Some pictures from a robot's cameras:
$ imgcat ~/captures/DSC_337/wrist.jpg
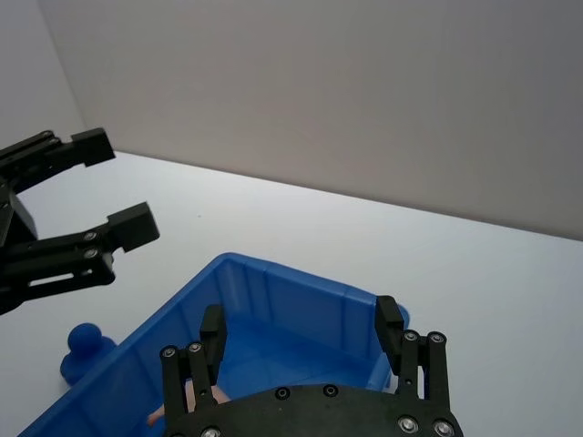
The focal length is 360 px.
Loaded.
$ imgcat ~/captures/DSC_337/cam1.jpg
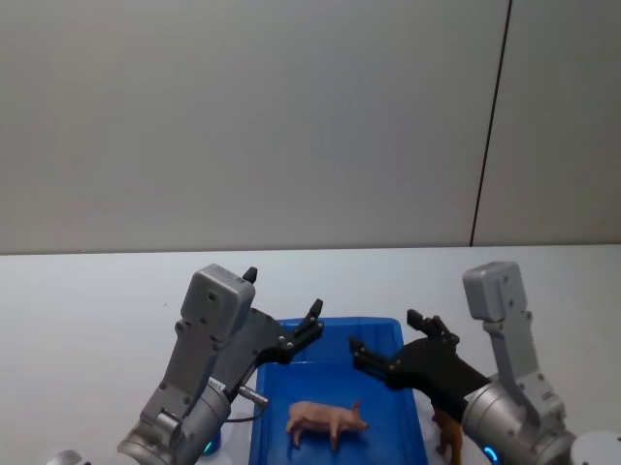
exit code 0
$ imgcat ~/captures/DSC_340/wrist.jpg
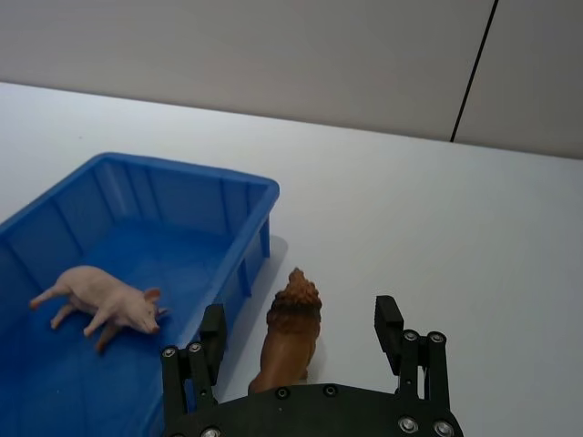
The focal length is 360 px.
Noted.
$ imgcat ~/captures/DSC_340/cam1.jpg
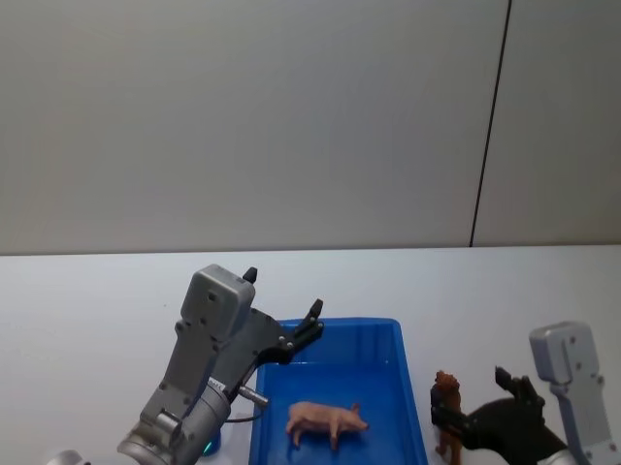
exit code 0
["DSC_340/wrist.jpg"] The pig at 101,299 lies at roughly 253 mm from the camera.
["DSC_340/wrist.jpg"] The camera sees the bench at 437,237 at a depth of 357 mm.
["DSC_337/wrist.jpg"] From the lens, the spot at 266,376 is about 305 mm away.
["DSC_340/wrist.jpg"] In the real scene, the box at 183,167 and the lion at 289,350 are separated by 186 mm, point to point.
